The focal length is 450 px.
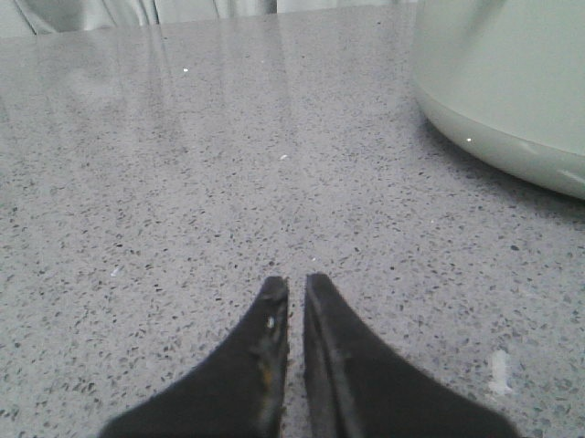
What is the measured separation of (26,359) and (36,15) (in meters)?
0.542

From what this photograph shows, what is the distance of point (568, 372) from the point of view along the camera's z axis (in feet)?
0.479

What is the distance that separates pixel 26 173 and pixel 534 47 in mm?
276

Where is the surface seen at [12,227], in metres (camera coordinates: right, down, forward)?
(-0.143, 0.014, 0.232)

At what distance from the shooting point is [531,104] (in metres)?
0.171

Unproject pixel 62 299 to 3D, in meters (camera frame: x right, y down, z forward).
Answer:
(-0.095, 0.041, 0.187)

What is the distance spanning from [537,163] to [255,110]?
207 mm

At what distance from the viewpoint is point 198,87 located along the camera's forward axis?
38.5 cm

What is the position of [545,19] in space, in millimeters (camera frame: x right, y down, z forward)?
(87, -63, 158)

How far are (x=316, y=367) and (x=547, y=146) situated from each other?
136mm

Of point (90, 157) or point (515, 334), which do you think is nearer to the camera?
point (515, 334)

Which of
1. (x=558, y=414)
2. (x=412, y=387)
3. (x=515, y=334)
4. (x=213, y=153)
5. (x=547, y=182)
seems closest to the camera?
(x=412, y=387)

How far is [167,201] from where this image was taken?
24.2 centimetres

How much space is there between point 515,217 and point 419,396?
0.174 metres

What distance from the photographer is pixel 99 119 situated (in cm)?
34.1

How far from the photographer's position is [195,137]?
0.305 metres

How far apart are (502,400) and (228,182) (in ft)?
0.549

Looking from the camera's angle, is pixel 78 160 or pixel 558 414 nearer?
pixel 558 414

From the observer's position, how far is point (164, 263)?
201 mm

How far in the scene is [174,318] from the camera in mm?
175

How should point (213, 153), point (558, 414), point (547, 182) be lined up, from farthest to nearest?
point (213, 153)
point (547, 182)
point (558, 414)

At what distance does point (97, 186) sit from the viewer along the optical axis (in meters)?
0.259
